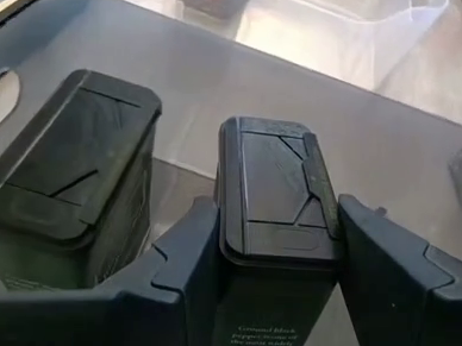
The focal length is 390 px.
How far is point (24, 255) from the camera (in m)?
0.091
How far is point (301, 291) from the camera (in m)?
0.091
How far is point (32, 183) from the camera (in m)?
0.093
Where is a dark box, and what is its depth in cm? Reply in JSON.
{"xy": [54, 206], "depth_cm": 9.1}
